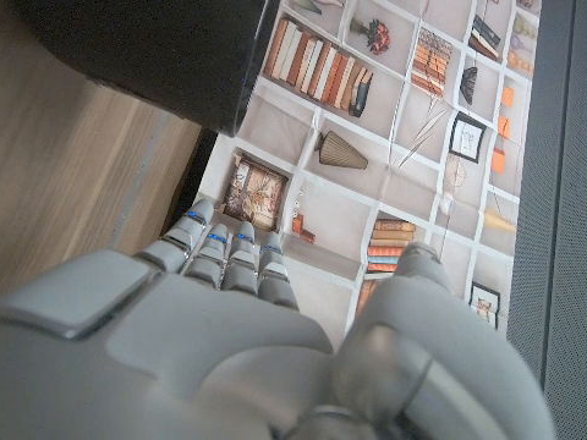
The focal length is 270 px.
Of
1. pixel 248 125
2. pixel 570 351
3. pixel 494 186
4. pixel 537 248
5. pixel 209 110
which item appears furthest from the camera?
pixel 537 248

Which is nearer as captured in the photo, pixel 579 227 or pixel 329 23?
pixel 329 23

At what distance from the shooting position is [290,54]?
641 millimetres

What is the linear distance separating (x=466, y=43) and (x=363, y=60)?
13.80 inches

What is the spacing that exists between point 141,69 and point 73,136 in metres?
0.104

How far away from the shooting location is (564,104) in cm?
141.1

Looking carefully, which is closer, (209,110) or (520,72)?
(209,110)

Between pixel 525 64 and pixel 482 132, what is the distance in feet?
0.938

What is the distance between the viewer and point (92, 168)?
0.226 meters

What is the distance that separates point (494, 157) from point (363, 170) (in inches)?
16.06

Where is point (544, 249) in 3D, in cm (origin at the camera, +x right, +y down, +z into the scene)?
(112.6, 12.6, 125.3)

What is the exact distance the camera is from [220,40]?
0.391ft

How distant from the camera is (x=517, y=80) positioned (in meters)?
0.835

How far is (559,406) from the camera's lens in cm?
104.9

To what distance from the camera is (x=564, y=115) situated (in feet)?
4.571

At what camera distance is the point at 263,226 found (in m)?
0.559

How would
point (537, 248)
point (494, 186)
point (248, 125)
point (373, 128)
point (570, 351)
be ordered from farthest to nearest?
point (537, 248)
point (570, 351)
point (494, 186)
point (373, 128)
point (248, 125)

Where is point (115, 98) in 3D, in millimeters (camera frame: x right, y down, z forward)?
(-152, -95, 228)

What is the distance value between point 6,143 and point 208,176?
403 millimetres

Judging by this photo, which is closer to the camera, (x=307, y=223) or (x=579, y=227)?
(x=307, y=223)

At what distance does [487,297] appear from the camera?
706 mm

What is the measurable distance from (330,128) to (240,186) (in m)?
0.251

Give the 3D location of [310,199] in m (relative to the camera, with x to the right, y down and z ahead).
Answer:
(0.036, -0.042, 0.619)
